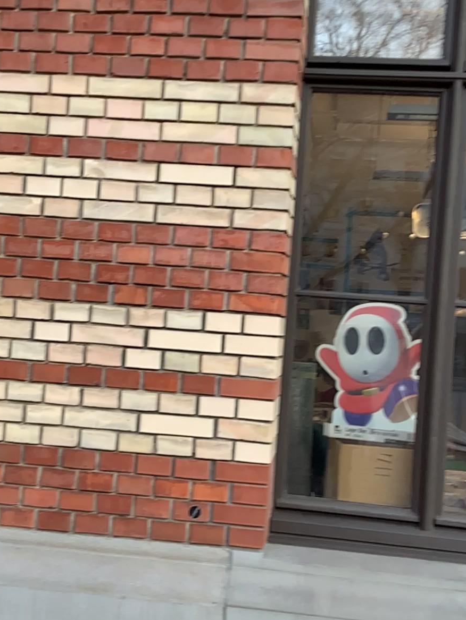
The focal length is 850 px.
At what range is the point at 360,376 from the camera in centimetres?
317

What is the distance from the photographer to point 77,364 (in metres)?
2.86

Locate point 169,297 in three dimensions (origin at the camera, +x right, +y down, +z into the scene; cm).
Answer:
(-21, -4, 282)

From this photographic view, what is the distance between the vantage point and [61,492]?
2.86m

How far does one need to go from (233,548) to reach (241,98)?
58.4 inches

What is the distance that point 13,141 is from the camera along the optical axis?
288 cm

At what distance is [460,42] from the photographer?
3.00m

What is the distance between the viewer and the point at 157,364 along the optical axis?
111 inches

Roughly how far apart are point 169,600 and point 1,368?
0.95 meters

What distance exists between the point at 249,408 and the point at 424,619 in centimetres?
85

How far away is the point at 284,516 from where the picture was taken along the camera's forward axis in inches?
117

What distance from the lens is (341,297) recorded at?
3028 mm

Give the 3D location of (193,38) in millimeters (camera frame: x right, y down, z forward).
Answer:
(-132, -908, 2806)

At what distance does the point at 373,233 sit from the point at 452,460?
85cm

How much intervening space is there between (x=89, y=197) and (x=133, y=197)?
0.15 metres

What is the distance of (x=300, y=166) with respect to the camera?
9.74 ft

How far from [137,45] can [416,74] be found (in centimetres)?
98

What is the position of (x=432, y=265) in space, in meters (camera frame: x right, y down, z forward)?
(0.70, -0.16, 2.96)
